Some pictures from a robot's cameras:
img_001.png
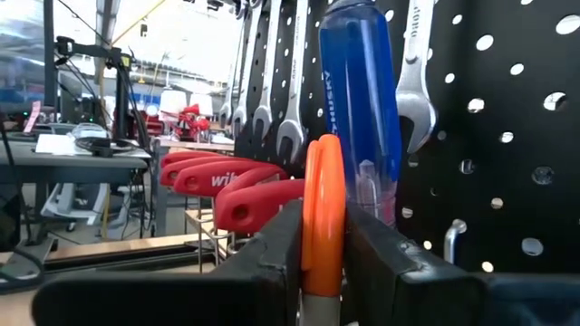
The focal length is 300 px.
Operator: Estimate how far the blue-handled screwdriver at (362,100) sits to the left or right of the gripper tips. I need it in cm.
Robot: 1.5 centimetres right
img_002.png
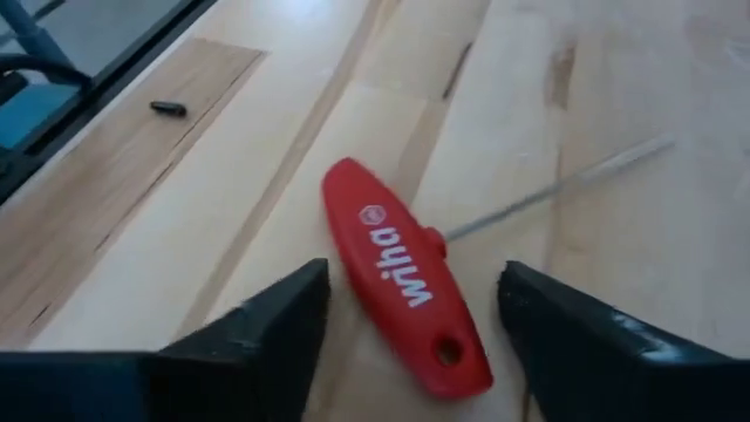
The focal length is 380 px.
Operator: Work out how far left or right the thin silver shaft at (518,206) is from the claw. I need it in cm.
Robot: 2.9 centimetres right
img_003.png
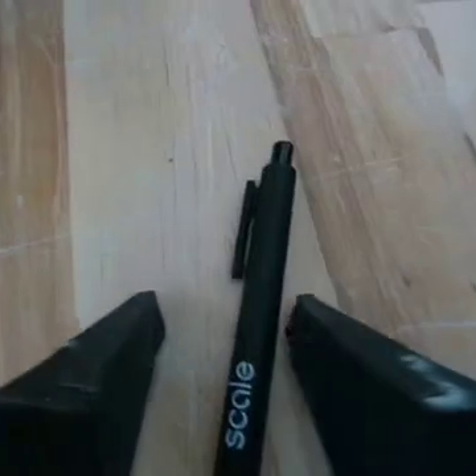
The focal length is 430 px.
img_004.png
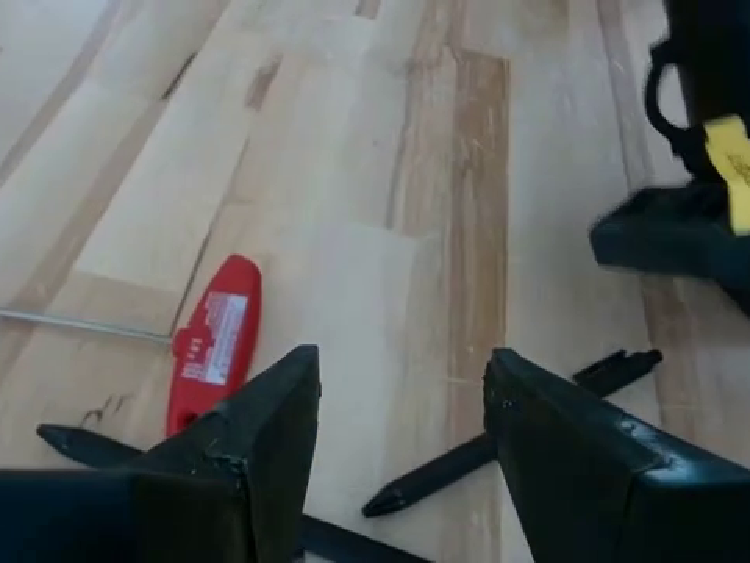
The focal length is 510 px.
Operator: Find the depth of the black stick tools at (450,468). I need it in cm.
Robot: 17.6 centimetres
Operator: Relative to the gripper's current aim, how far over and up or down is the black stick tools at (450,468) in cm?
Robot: 2.3 centimetres right, 6.7 centimetres down
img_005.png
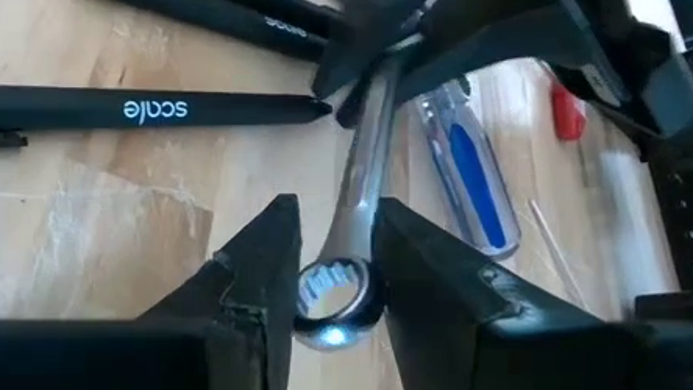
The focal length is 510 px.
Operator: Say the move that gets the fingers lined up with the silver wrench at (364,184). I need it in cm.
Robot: 0.8 centimetres right, 0.1 centimetres up
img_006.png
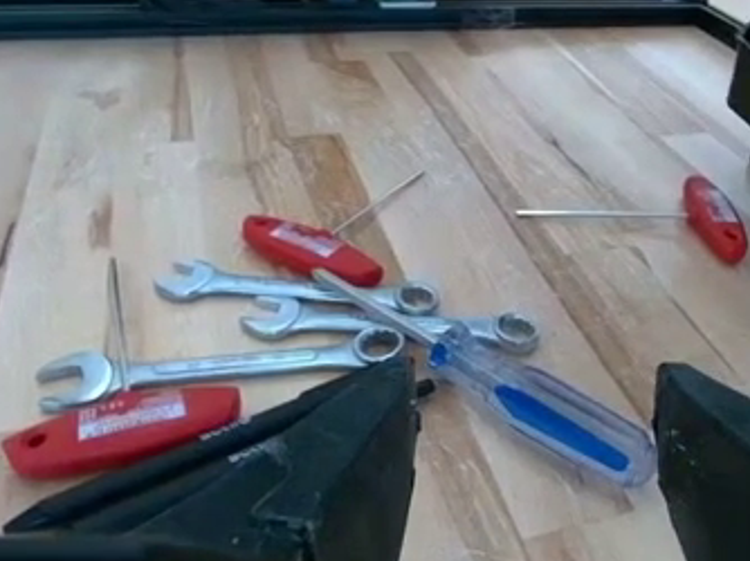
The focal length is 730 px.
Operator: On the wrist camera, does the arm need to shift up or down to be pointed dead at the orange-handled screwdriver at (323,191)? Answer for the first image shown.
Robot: Up
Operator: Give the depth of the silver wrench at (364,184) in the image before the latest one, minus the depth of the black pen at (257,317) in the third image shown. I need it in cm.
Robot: 4.0 centimetres
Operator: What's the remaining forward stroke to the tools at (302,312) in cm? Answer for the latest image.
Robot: 19.7 centimetres
